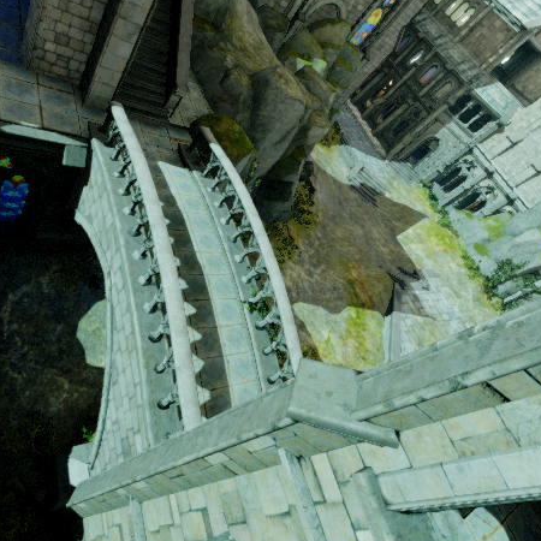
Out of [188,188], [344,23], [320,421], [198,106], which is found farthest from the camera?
[344,23]

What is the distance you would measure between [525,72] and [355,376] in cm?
4594

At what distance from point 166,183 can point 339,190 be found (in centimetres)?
2408

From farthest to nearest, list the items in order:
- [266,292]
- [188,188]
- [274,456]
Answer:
[188,188] → [266,292] → [274,456]

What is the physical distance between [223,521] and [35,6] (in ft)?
42.1

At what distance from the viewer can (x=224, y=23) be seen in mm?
18291

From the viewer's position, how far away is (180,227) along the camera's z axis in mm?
10758

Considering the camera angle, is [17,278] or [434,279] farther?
[434,279]

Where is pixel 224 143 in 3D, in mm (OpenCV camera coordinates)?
(-1768, -4782, 14041)

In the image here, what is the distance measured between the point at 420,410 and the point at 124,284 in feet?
24.2

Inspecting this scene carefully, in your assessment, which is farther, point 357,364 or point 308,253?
point 308,253

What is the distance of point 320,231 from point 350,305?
646cm

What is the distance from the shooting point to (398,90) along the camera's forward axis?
4101cm

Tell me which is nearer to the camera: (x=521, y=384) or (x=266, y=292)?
(x=521, y=384)

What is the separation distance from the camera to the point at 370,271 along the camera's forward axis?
28684 millimetres

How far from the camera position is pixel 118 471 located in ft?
25.9

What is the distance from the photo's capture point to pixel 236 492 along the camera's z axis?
5.46 m

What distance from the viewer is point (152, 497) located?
23.5 ft

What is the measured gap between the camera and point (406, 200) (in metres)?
37.2

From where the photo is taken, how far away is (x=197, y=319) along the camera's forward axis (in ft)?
31.6

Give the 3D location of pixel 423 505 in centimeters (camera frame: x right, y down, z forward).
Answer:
(126, 196, 356)

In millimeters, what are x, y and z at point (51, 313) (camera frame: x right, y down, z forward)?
(-8188, 1585, 13626)

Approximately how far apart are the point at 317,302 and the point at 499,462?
68.0ft
